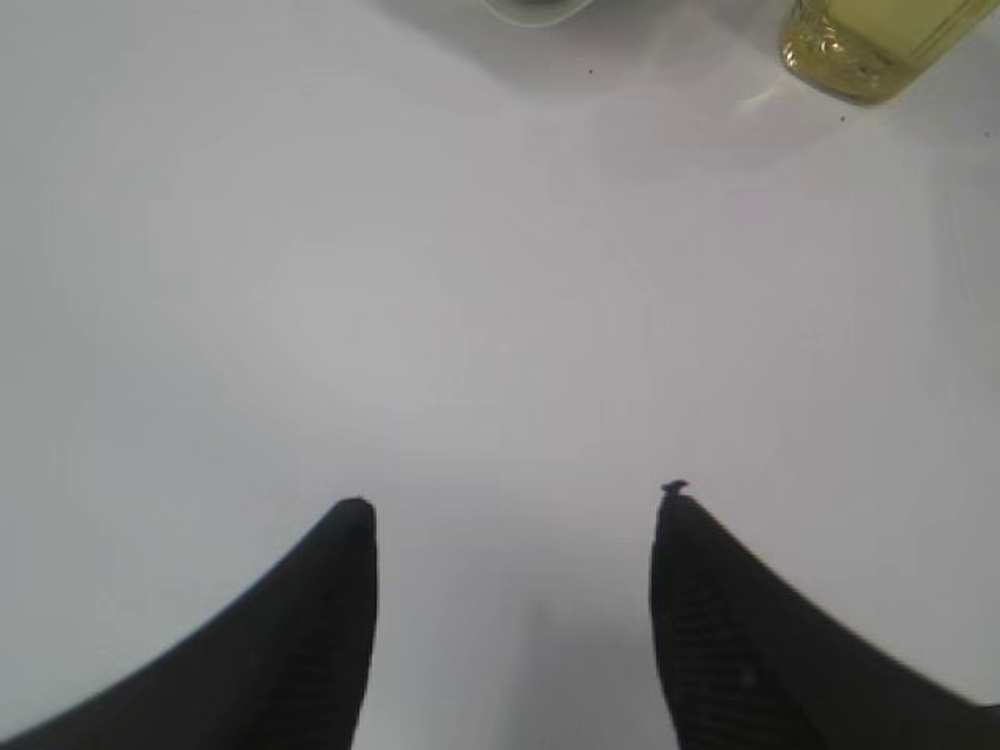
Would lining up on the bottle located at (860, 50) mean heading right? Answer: yes
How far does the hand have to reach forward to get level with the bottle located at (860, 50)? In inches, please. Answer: about 9.9 inches
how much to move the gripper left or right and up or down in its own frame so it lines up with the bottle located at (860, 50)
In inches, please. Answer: right: 5.8 inches and up: 2.9 inches
